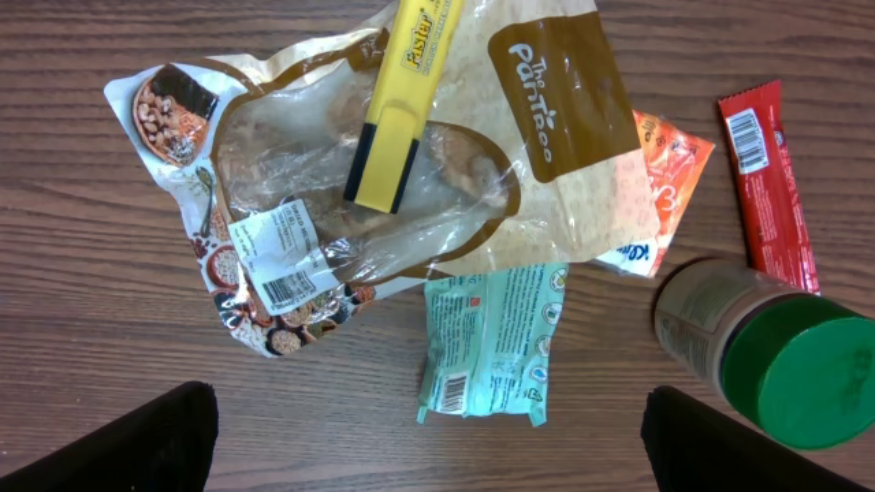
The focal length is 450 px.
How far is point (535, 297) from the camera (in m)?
0.23
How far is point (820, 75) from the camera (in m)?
0.24
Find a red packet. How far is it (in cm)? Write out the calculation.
Position in the image: (775, 231)
Edges: (740, 197), (796, 187)
Span in pixels = sqrt((796 - 740)^2 + (197 - 187)^2) = 57 px
Real span ≈ 2.9 cm
Distance from the camera = focal length * real span / span in pixels = 450 * 2.9 / 57 = 22.9 cm
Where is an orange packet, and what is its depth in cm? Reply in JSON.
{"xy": [678, 151], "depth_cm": 21.6}
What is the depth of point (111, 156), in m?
0.22
